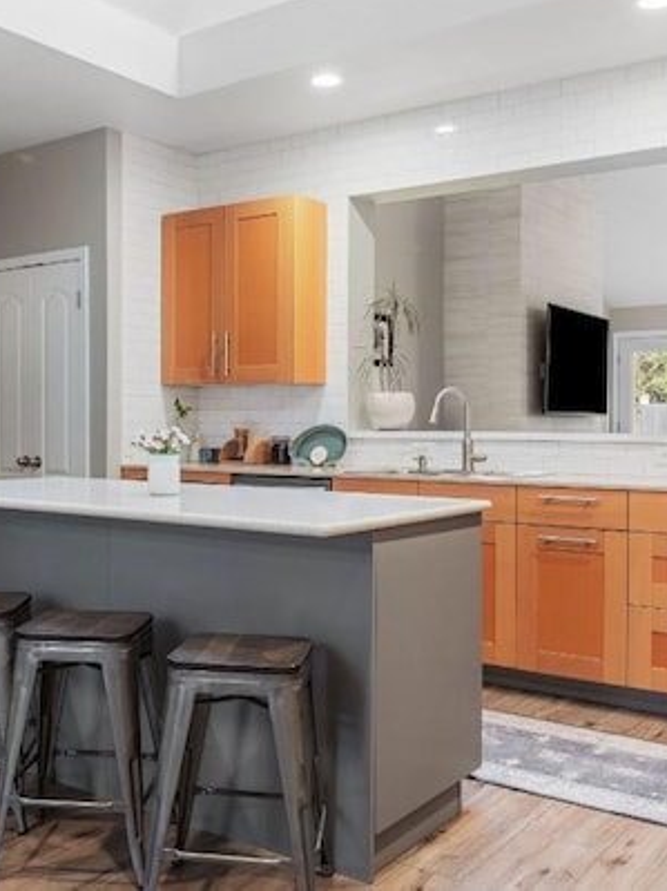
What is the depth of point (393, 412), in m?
5.223
